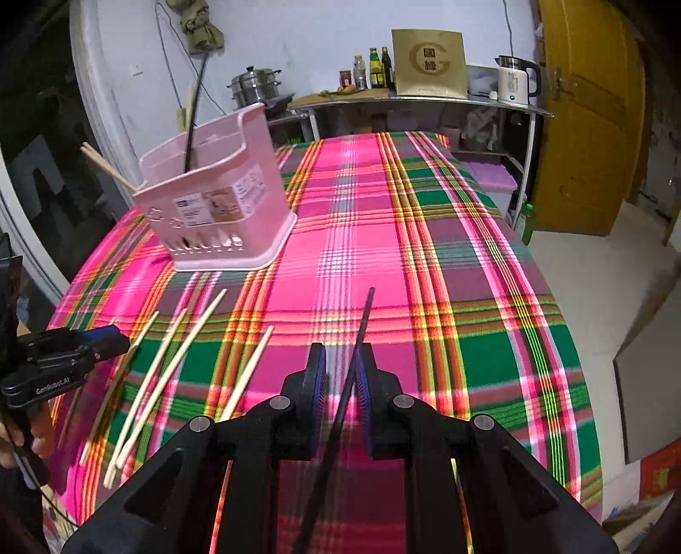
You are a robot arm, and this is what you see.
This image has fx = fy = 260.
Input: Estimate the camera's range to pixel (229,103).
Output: 49.7 inches.
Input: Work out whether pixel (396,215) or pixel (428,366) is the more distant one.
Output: Pixel (396,215).
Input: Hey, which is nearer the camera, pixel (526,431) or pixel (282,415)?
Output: Pixel (282,415).
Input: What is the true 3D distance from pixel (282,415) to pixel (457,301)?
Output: 6.0 inches.
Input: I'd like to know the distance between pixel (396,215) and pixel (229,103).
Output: 65.3 inches.
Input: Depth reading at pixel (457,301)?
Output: 7.0 inches.
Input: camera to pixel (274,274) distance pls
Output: 9.1 inches.
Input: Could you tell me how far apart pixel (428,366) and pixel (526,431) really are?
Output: 3.1 inches.
